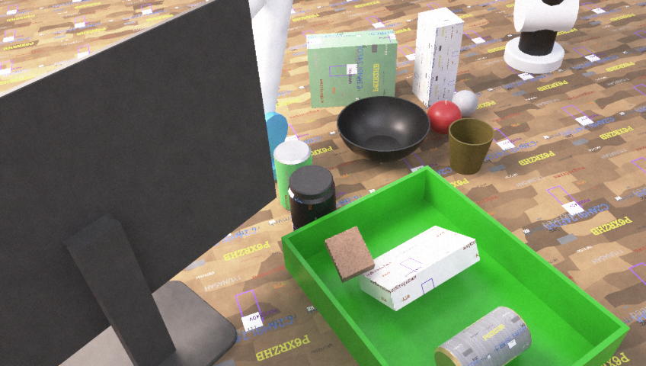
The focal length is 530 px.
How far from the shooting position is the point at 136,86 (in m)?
0.56

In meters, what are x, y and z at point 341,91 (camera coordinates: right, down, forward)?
(0.042, -0.206, 1.197)

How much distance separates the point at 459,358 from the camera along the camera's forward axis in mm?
678

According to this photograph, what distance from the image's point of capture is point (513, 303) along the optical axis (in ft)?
2.66

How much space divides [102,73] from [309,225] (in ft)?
1.38

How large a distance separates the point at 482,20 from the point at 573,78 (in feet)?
1.15

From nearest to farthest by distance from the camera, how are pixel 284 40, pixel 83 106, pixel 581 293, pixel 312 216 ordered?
1. pixel 83 106
2. pixel 581 293
3. pixel 312 216
4. pixel 284 40

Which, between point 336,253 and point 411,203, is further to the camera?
point 411,203

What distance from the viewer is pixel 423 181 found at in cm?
95.6

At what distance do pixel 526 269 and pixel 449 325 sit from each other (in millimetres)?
150

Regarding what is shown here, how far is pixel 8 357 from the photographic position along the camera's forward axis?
583 millimetres

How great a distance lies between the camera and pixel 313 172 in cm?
87.9

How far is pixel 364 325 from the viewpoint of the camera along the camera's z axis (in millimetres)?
794

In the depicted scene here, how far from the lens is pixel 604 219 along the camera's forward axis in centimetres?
93.2

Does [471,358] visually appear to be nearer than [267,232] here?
Yes

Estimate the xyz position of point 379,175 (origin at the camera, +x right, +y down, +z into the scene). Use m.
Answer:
(0.112, -0.014, 1.043)

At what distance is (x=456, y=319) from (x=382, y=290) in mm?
127
